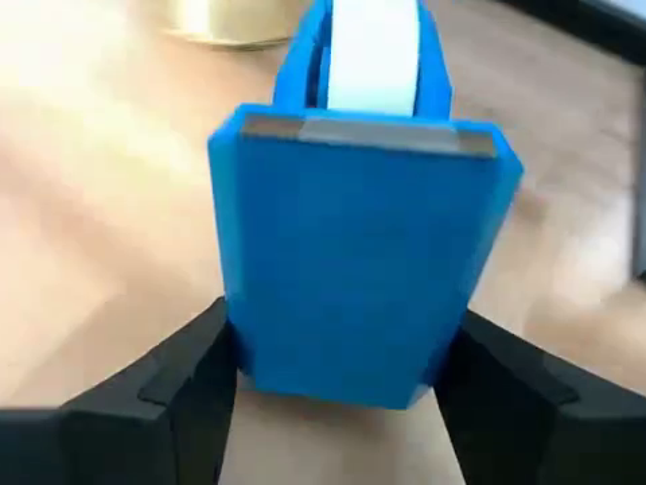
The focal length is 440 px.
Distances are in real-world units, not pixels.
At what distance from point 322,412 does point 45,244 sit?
95 mm

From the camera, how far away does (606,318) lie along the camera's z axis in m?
0.167

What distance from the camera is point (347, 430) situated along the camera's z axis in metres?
0.118

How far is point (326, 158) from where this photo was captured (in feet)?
0.206

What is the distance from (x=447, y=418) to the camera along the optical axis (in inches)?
3.61

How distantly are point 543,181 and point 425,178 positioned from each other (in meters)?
0.171

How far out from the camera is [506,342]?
0.079 meters

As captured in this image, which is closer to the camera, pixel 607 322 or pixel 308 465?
pixel 308 465

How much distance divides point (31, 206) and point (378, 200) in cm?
12.0

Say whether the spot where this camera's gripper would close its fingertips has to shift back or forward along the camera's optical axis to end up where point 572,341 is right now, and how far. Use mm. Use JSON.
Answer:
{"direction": "forward", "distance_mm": 47}

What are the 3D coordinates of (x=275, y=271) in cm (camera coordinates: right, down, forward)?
(-0.8, 0.5, 7.6)

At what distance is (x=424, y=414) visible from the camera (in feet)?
0.415

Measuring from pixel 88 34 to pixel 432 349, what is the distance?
0.656 feet

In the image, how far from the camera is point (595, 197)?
21.2 centimetres

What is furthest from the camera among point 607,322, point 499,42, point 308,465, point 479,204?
point 499,42

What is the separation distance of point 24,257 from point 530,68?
28.9 cm

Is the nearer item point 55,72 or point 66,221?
point 66,221

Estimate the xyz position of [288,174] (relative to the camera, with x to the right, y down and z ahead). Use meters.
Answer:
(-0.005, -0.010, 0.065)

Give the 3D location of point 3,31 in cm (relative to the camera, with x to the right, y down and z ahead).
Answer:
(-13.6, -9.0, 17.6)

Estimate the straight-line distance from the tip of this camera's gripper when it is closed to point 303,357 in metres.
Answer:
0.023

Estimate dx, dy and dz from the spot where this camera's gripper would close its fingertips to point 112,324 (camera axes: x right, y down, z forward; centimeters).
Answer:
(-6.3, 0.4, 0.7)

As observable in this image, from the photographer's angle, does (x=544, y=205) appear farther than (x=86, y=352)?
Yes

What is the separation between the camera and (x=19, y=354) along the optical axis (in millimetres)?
106

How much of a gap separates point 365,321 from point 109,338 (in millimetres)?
75

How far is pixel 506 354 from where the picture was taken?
74mm

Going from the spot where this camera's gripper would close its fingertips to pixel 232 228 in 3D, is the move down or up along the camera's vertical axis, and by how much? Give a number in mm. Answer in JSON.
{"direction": "up", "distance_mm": 21}

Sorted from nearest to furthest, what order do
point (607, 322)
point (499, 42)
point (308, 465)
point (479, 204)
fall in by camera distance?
point (479, 204), point (308, 465), point (607, 322), point (499, 42)
